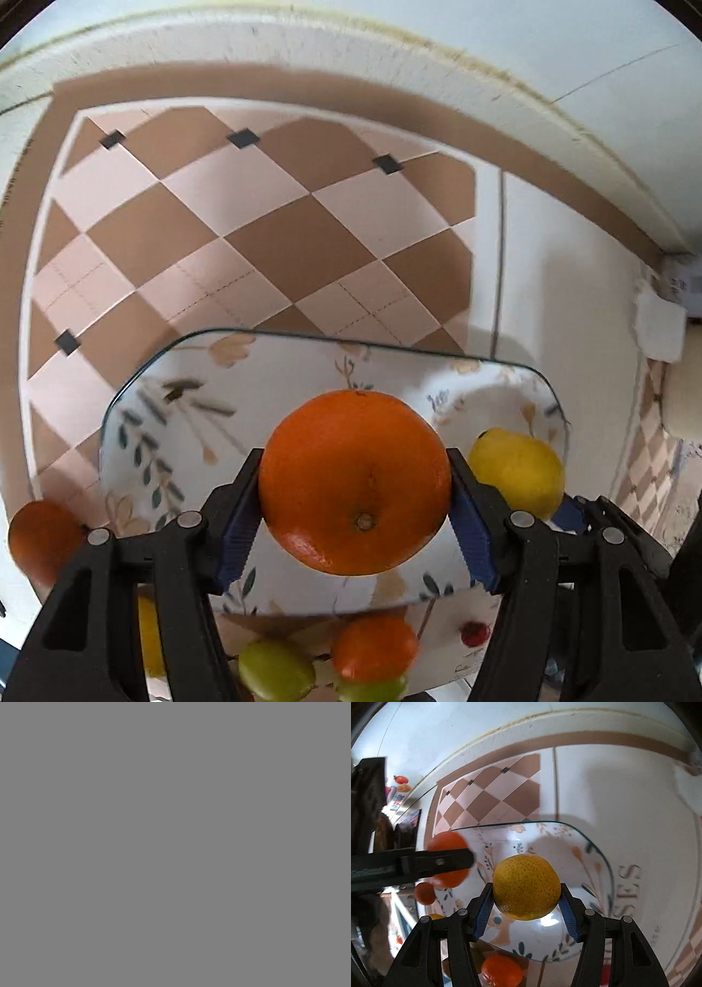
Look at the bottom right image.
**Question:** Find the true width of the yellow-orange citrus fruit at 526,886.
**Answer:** 4.9 cm.

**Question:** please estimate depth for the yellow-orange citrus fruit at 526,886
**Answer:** 8.2 cm.

